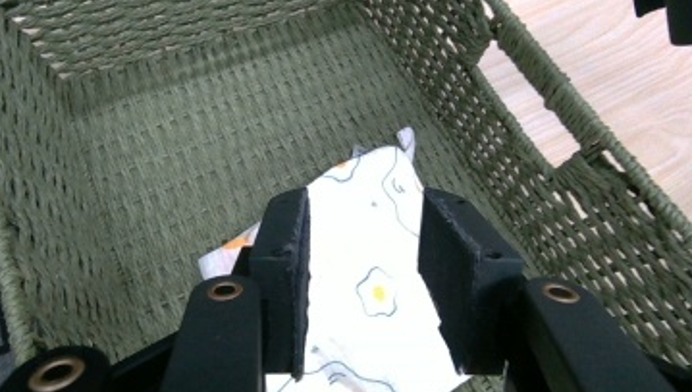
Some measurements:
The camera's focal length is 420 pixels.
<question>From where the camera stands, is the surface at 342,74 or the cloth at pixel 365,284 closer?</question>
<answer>The cloth at pixel 365,284 is nearer the lens.</answer>
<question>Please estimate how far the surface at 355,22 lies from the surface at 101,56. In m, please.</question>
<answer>Somewhere around 0.207 m.</answer>
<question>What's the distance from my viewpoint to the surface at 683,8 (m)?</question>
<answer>Depth: 0.134 m.</answer>
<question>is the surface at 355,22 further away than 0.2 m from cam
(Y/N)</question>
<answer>Y</answer>
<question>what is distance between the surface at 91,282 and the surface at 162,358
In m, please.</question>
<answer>Straight line: 0.175 m.</answer>
